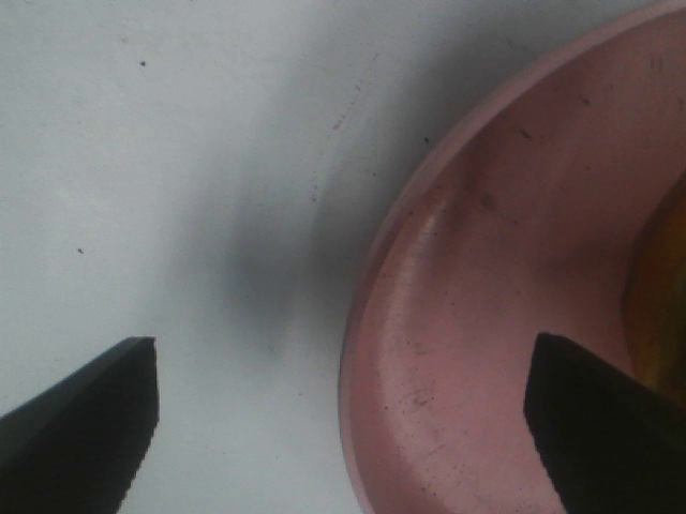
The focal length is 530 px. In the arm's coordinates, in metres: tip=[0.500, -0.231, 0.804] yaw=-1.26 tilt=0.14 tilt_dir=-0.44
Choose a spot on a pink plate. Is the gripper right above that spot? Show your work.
Pink plate: at (504, 245)
Going straight down, the gripper lands at: (332, 323)
Error right in the image ≈ 0.047 m
Error up in the image ≈ 0.022 m
Image right, in the arm's axes = (cos(yaw), sin(yaw)) = (cos(-1.26), sin(-1.26)) = (0.306, -0.952)
Image up, in the arm's axes = (-sin(yaw), cos(yaw)) = (0.952, 0.306)
Move = error right × image right + error up × image up = 0.047 × (0.306, -0.952) + 0.022 × (0.952, 0.306) = (0.035, -0.038) m
New position = tip + move = (0.500, -0.231) + (0.035, -0.038) = (0.535, -0.269) m
Distance to move = √(0.035² + (-0.038)²) = 0.052 m
Lined up (within 0.02 m)? 0.052 ≥ 0.02, so no
